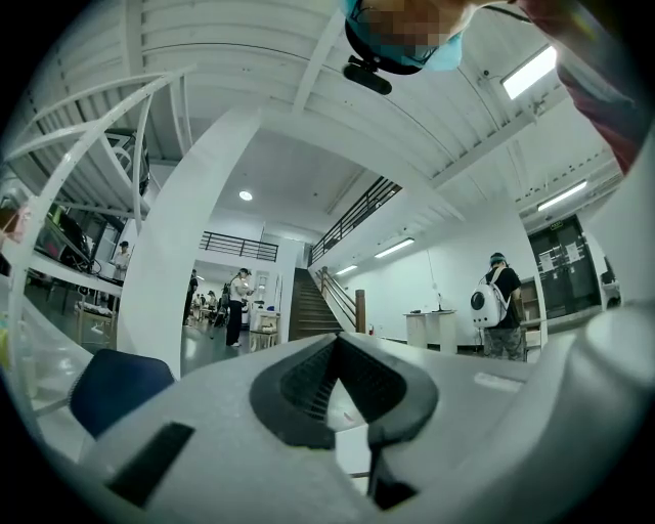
The point at x=367, y=135 and the point at x=439, y=284: which one is nearer to the camera?
The point at x=367, y=135
The point at x=439, y=284 is how far from the point at x=408, y=340? No need to be exact.
About 1.2 m
The point at x=393, y=197 closer than the point at x=268, y=133?
Yes
